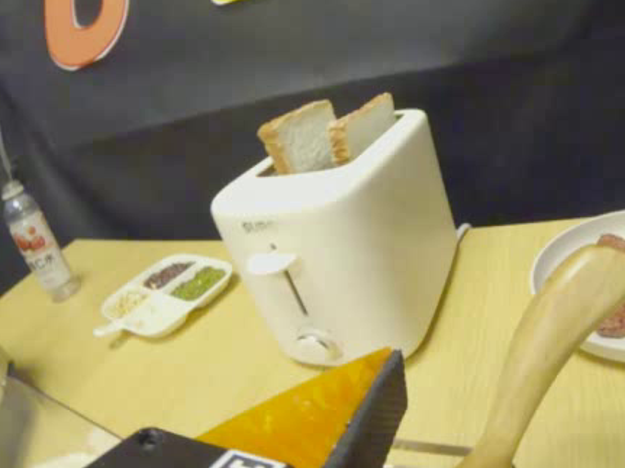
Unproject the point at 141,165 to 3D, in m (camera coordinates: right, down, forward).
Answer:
(-0.320, -0.120, 0.795)

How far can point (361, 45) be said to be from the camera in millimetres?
577

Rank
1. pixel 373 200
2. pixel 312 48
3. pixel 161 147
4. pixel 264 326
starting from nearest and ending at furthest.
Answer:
1. pixel 373 200
2. pixel 264 326
3. pixel 312 48
4. pixel 161 147

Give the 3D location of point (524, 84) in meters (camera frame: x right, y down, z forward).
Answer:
(0.263, -0.219, 0.521)

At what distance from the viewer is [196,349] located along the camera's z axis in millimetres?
427

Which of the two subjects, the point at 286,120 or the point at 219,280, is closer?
the point at 286,120

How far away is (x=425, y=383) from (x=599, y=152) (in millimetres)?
447

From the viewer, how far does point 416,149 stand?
36.3 centimetres

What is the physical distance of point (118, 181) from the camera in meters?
0.834

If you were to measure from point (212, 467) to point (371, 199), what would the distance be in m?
0.233

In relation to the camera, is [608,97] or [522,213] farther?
[522,213]

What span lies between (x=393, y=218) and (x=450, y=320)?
11.6cm

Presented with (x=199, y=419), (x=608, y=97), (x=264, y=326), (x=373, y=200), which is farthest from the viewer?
(x=608, y=97)

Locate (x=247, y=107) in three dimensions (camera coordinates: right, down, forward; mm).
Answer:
(-108, -203, 675)

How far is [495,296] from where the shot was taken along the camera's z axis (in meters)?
0.369

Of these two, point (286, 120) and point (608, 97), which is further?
point (608, 97)

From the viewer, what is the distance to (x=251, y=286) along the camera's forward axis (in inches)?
13.21

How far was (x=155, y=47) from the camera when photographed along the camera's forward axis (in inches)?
27.21

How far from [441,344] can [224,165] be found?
0.508 m

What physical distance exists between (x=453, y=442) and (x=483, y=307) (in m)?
0.150

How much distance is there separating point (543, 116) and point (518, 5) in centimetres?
17.4

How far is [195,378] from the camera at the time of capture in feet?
1.254

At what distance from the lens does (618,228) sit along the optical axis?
1.145 ft
